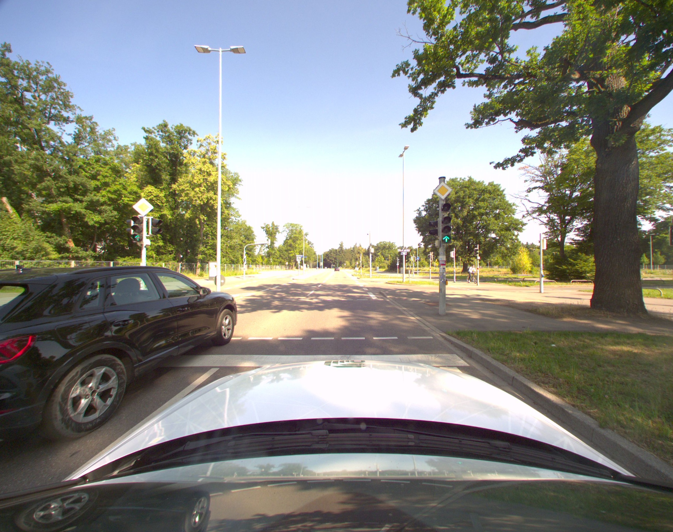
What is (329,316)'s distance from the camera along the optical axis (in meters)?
7.87

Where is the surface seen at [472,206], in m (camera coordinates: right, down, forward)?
(25.64, -11.16, 49.01)

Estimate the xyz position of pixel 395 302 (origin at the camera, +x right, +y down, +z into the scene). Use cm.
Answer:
(227, 157, 1045)

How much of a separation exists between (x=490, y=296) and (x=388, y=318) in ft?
26.1

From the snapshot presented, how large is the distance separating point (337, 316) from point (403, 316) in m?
2.00

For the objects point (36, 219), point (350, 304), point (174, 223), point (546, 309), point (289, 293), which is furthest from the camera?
point (174, 223)

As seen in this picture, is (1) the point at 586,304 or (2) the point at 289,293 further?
(2) the point at 289,293

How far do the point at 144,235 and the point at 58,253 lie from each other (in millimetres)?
13753

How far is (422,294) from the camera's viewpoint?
521 inches

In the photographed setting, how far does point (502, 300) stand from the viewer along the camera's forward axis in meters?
10.8

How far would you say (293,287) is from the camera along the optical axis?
19304mm

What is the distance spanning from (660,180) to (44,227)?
4973 cm

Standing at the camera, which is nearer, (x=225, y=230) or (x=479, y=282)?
(x=479, y=282)

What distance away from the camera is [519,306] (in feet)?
30.3

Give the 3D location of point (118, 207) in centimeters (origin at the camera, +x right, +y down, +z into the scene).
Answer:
(-2392, -599, 2706)

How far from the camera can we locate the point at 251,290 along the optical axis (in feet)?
57.6

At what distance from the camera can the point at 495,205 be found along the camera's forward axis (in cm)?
4753

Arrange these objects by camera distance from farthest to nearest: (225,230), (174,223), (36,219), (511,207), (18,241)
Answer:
(225,230) → (511,207) → (174,223) → (36,219) → (18,241)

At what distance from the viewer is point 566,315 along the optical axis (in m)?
7.06

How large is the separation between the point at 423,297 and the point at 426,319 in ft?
16.8

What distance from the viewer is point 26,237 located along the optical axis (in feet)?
62.1

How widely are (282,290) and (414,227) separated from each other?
4402cm

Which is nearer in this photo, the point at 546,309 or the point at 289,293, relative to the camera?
the point at 546,309
